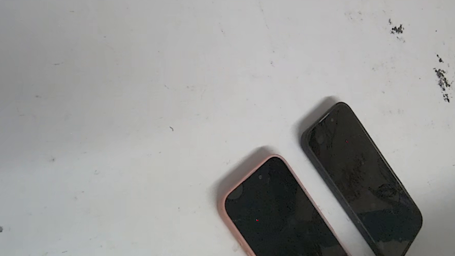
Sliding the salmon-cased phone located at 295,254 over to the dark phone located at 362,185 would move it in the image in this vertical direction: up.
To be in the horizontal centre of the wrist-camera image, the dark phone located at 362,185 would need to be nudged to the left.
